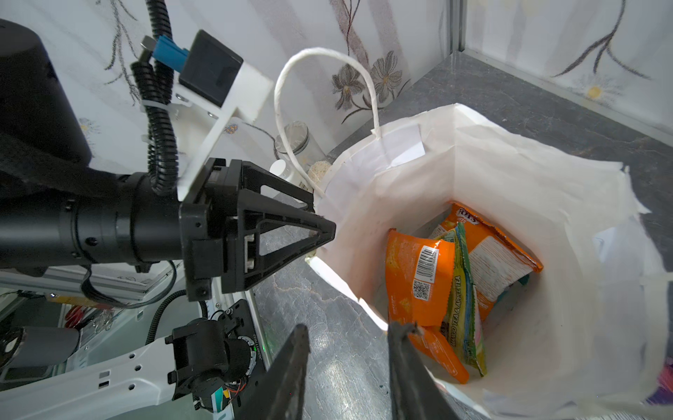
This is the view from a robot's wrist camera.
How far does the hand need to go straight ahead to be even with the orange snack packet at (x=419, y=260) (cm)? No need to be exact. 12
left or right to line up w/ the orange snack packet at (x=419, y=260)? right
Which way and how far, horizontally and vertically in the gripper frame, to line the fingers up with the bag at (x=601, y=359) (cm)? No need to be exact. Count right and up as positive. (14, -4)
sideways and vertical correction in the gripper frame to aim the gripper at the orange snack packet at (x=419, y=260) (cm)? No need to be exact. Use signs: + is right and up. (7, -6)
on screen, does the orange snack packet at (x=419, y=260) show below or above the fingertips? above
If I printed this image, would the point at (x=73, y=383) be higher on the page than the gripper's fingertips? no
